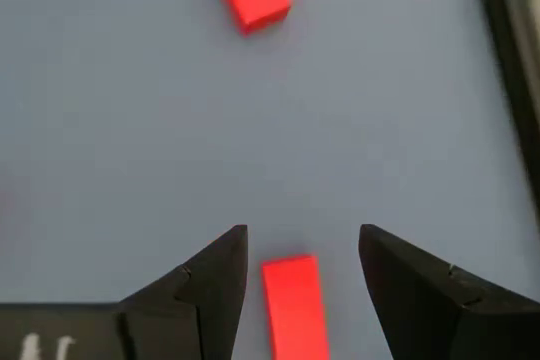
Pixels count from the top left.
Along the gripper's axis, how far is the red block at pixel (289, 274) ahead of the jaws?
Approximately 47 millimetres
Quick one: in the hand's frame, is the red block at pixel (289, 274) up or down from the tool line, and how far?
51 millimetres down
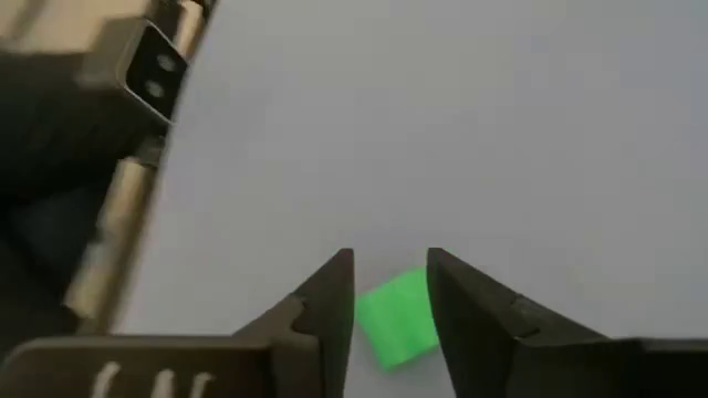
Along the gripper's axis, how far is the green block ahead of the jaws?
Approximately 31 millimetres
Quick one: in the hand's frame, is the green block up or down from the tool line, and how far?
44 millimetres down
